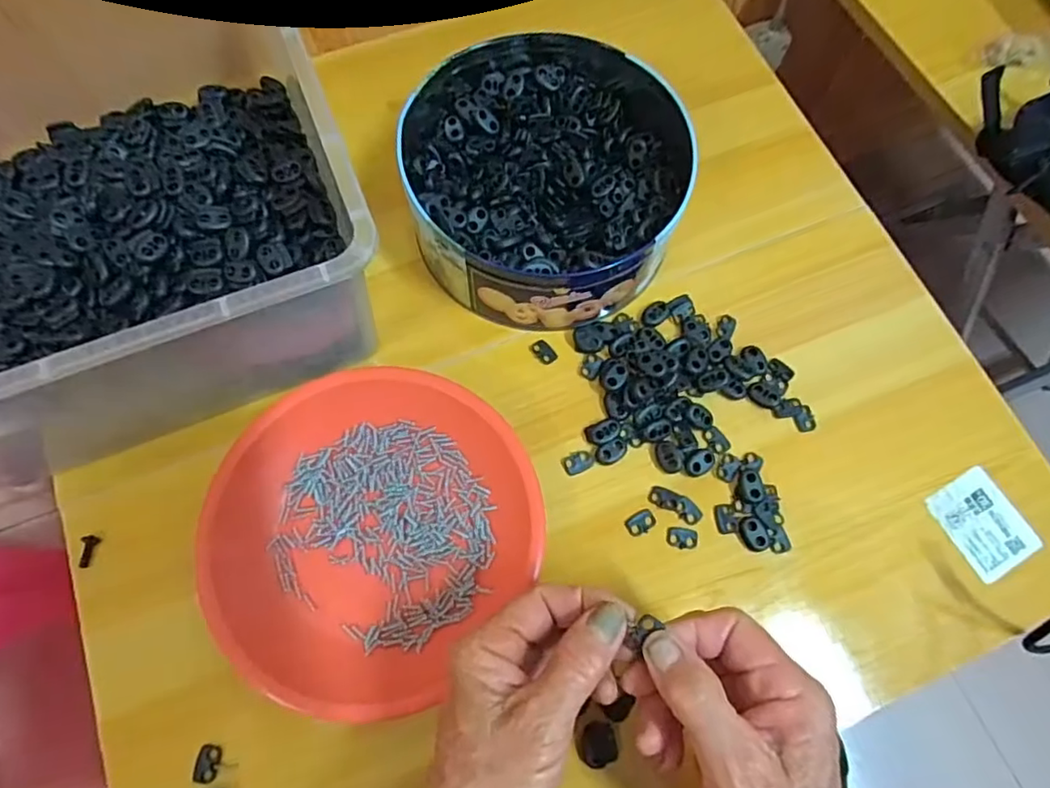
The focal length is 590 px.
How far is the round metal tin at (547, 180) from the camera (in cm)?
41.5
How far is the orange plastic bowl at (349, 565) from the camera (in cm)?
35.6
